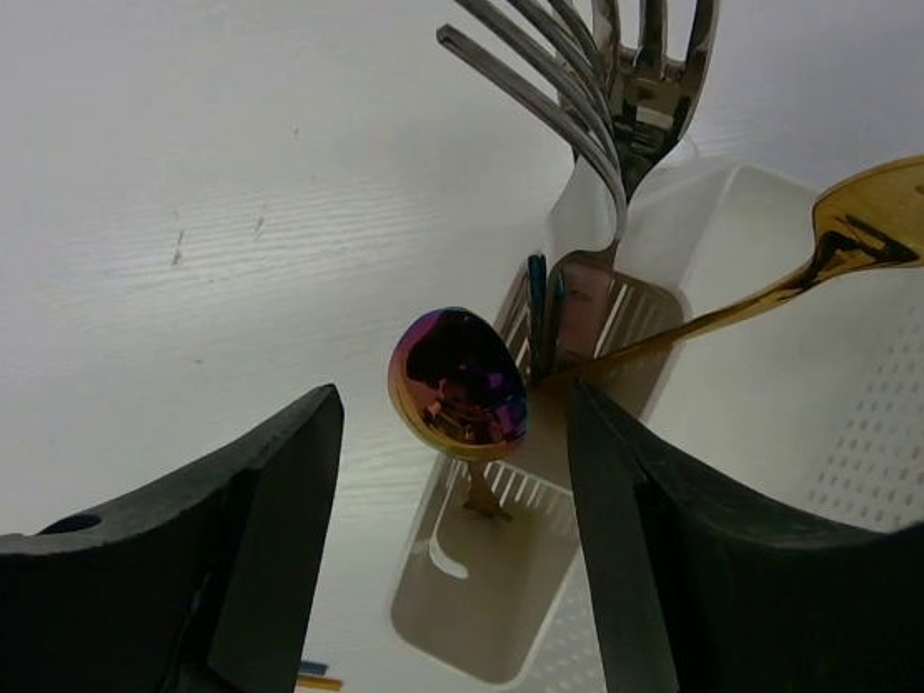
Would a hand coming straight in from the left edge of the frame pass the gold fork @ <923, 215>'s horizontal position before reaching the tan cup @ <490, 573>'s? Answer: No.
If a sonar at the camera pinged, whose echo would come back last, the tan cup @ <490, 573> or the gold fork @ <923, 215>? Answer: The tan cup.
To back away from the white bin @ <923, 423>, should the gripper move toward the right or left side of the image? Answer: Left.
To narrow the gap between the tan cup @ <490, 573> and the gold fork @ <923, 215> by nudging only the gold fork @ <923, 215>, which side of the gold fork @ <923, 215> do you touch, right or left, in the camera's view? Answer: Right.
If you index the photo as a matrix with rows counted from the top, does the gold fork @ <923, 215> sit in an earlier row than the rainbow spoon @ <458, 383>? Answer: Yes.
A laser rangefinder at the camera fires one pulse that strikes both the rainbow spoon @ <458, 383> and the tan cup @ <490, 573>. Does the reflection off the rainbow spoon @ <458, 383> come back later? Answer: No.
